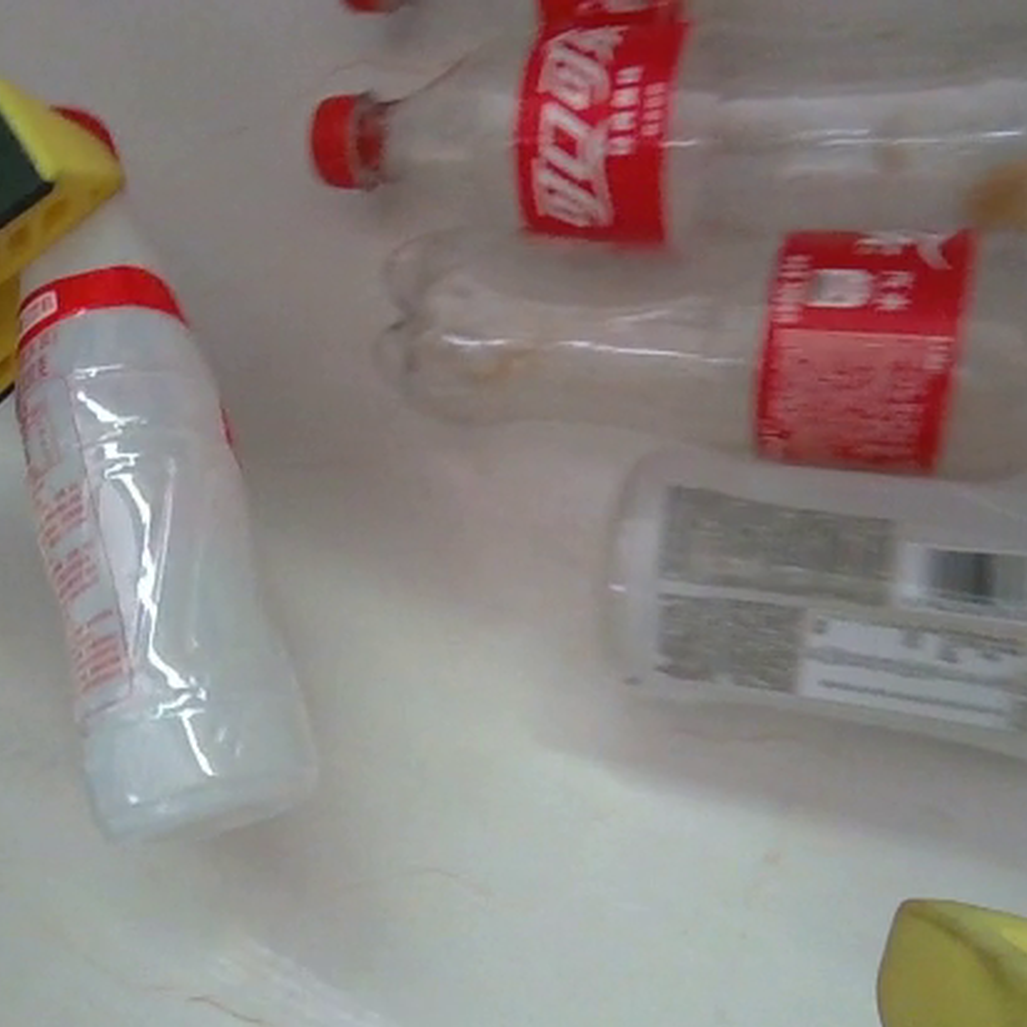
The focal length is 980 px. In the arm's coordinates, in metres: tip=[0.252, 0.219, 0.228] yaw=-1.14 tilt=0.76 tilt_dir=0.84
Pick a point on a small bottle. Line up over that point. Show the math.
Small bottle: pixel (1003, 621)
Going straight down, the gripper lands at: (678, 860)
Error right in the image ~ 0.078 m
Error up in the image ~ 0.055 m
Image right, in the arm's axes = (cos(yaw), sin(yaw)) = (cos(-1.14), sin(-1.14)) = (0.418, -0.909)
Image up, in the arm's axes = (-sin(yaw), cos(yaw)) = (0.909, 0.418)
Move = error right * image right + error up * image up = 0.078 * (0.418, -0.909) + 0.055 * (0.909, 0.418) = (0.083, -0.048) m
Goal = tip + move = (0.252, 0.219) + (0.083, -0.048) = (0.335, 0.171) m
Distance to move = sqrt(0.083**2 + (-0.048)**2) = 0.096 m
Lined up before moving (within 0.02 m)? 0.096 >= 0.02, so no
